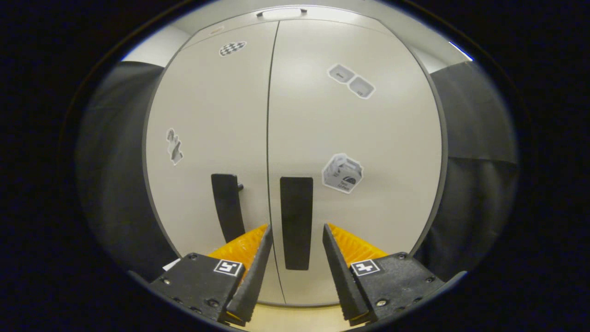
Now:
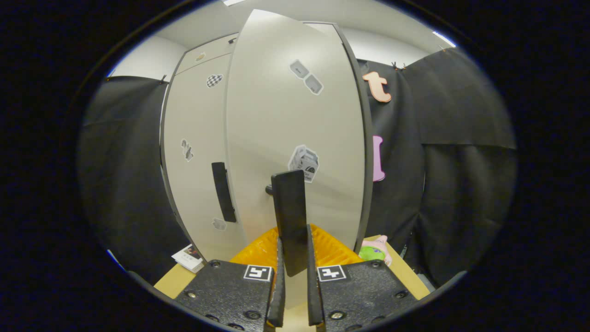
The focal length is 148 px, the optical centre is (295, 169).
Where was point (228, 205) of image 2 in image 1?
hidden
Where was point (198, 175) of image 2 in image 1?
[191, 188]
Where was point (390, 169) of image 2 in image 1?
hidden
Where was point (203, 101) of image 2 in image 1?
[210, 73]
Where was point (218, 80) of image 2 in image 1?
[238, 47]
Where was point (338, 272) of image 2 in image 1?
on the gripper
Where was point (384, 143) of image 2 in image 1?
hidden
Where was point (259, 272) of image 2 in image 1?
on the gripper
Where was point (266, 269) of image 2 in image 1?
on the gripper
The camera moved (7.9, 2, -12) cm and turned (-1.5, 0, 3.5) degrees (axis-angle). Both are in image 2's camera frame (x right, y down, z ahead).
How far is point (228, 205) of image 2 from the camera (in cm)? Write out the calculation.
Same point in image 1: hidden, so can't triangulate
Depth by eye ≈ 27.3 cm
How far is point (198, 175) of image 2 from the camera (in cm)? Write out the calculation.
Same point in image 1: (191, 188)
Lens distortion: too large to triangulate
Depth by eye ≈ 29.6 cm
